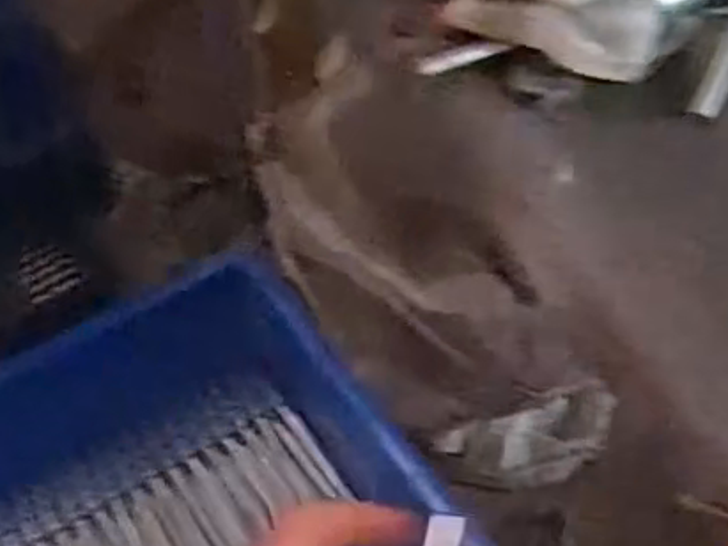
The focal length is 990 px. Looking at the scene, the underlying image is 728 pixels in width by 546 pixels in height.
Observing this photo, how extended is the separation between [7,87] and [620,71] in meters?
0.578

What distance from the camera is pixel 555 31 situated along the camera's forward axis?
1.291ft

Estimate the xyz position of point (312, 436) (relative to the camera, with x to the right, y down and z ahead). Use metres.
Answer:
(-0.032, 0.105, 0.623)

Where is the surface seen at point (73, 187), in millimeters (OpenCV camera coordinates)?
(-260, -74, 909)

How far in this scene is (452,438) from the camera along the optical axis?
873mm

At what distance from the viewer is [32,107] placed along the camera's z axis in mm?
840

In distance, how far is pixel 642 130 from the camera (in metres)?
0.395

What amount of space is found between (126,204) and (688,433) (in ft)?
2.392

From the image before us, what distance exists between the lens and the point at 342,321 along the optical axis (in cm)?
87.3

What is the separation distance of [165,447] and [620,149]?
0.356 meters

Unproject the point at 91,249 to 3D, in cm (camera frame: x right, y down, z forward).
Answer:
(-25.7, -2.0, 95.1)

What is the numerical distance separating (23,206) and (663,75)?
0.640m

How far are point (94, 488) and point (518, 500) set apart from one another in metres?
0.417

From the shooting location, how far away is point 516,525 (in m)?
0.870

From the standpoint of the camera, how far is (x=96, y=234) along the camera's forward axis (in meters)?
0.946

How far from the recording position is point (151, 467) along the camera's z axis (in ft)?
1.998

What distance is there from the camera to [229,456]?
61.4 cm

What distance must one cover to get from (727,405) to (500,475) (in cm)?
61.5
